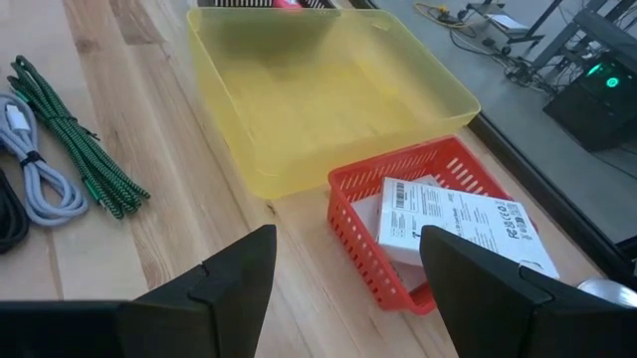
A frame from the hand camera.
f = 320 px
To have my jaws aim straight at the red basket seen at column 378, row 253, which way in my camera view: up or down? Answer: Down.
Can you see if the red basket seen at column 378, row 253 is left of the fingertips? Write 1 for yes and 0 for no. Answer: 0
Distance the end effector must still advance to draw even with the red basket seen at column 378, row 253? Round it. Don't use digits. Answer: Nine centimetres.
